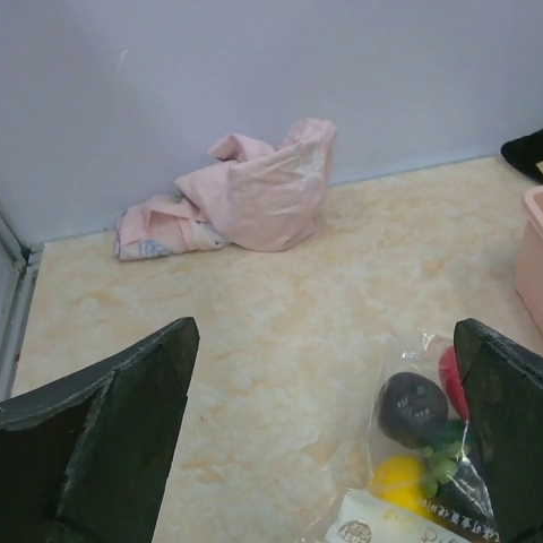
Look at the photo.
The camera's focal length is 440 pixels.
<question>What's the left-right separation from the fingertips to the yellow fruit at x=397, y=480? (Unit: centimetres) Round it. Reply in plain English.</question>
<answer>The arm's lateral step to align the jaws with the yellow fruit at x=397, y=480 is 6 centimetres right.</answer>
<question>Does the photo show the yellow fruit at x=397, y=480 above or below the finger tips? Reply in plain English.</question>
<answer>In the photo, the yellow fruit at x=397, y=480 is below the finger tips.</answer>
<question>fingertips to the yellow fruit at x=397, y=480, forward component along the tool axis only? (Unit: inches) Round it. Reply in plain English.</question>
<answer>The forward offset of the yellow fruit at x=397, y=480 from the gripper's fingertips along the gripper's axis is 1 inch.</answer>
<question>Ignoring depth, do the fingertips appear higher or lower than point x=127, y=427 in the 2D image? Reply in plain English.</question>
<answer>The fingertips are higher in the 2D image.</answer>
